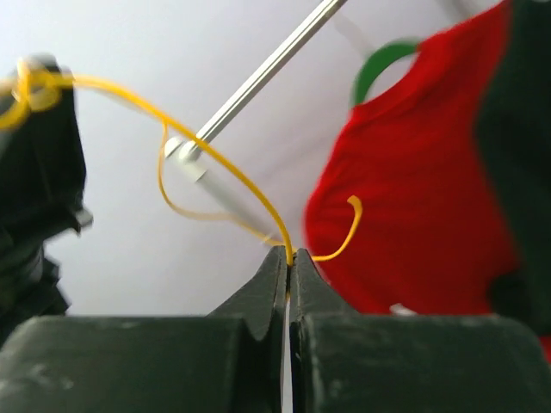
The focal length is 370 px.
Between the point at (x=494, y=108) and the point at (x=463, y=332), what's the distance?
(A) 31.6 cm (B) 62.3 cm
A
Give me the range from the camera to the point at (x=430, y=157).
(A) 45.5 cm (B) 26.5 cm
A
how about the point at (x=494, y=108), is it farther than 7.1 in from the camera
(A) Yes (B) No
A
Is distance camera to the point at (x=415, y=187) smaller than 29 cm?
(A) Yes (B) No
B
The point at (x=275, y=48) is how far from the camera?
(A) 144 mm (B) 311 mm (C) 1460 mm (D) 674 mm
D
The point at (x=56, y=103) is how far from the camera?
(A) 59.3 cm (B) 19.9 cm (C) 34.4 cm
B
